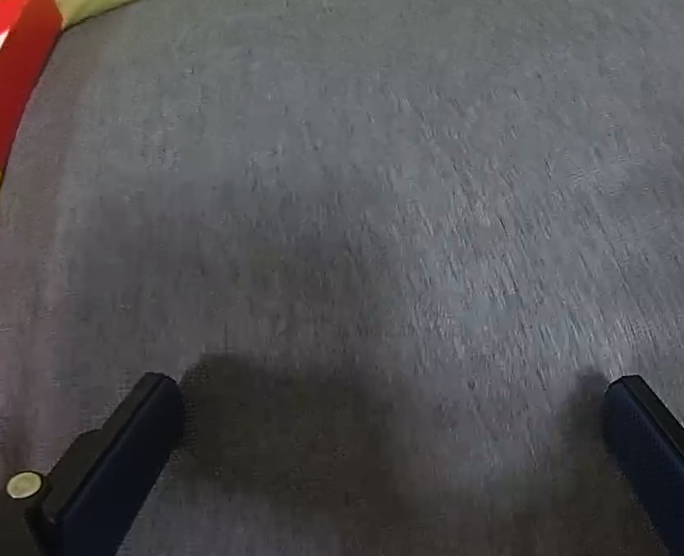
If I'm looking through this camera, how far away is the surface at (326, 34), in centimetres? -> 17.2
How far is the surface at (494, 190) from where the picture was taken, in centimetres? -> 13.1
From the camera, how far is the surface at (672, 541), in centimetres? -> 6.6
In terms of distance from the camera, does the surface at (236, 118) exceed the surface at (190, 28)? (yes/no) -> no
